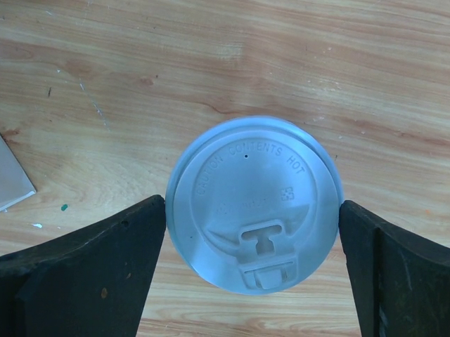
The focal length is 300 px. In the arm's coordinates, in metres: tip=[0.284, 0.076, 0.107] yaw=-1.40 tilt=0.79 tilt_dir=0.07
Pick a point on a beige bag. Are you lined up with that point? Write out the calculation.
Beige bag: at (0, 186)
Where the gripper would land if it went straight down: (251, 203)
Gap right in the picture ≈ -0.163 m
Gap up in the picture ≈ 0.003 m
Picture right, in the arm's axes = (cos(yaw), sin(yaw)) = (cos(-1.40), sin(-1.40)) = (0.170, -0.985)
Picture up, in the arm's axes = (-sin(yaw), cos(yaw)) = (0.985, 0.170)
Move = gap right · picture right + gap up · picture up = -0.163 · (0.170, -0.985) + 0.003 · (0.985, 0.170) = (-0.025, 0.161) m
New position = tip + move = (0.284, 0.076) + (-0.025, 0.161) = (0.259, 0.237) m
Length of the move = √((-0.025)² + 0.161²) = 0.163 m
Lined up (within 0.02 m)? 0.163 ≥ 0.02, so no
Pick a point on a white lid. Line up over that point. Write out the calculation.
White lid: at (254, 196)
Where the gripper would land if it went straight down: (251, 203)
Gap right in the picture ≈ 0.002 m
Gap up in the picture ≈ 0.005 m
Picture right, in the arm's axes = (cos(yaw), sin(yaw)) = (cos(-1.40), sin(-1.40)) = (0.170, -0.985)
Picture up, in the arm's axes = (-sin(yaw), cos(yaw)) = (0.985, 0.170)
Move = gap right · picture right + gap up · picture up = 0.002 · (0.170, -0.985) + 0.005 · (0.985, 0.170) = (0.005, -0.001) m
New position = tip + move = (0.284, 0.076) + (0.005, -0.001) = (0.289, 0.075) m
Length of the move = √(0.005² + (-0.001)²) = 0.005 m
Lined up before the move (within 0.02 m)? 0.005 < 0.02, so yes
